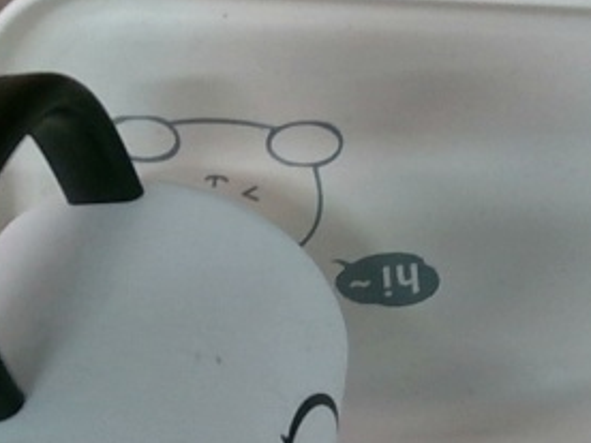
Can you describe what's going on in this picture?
A rounded white object with a black curved part fills the lower left of the view. Behind it is a line drawing of a cartoon face, partly hidden, with a dark speech bubble that reads "hi~" upside down.
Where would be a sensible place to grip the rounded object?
By its black curved part, if it's firmly attached
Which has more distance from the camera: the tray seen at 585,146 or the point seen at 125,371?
The tray.
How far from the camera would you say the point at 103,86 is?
20.9 centimetres.
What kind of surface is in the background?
A pale surface with a printed cartoon
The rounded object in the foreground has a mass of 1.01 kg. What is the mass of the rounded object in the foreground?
1.01 kg
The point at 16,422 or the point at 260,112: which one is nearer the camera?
The point at 16,422.
